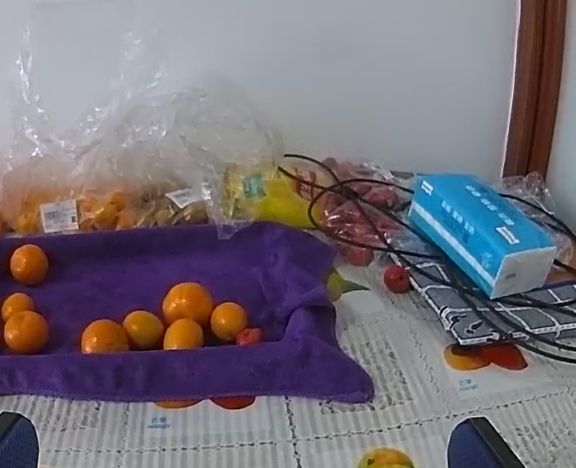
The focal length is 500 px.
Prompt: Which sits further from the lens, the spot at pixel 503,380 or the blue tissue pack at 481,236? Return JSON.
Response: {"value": "blue tissue pack at 481,236"}

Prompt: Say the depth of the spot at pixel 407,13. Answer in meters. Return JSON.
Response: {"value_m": 0.641}

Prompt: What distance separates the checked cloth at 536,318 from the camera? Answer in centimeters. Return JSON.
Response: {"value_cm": 43.9}

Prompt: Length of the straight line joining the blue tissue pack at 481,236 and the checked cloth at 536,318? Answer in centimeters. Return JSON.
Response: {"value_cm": 9.6}

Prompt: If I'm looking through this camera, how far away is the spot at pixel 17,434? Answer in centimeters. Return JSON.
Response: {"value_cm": 9.1}

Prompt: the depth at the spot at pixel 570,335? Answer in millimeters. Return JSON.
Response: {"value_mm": 433}

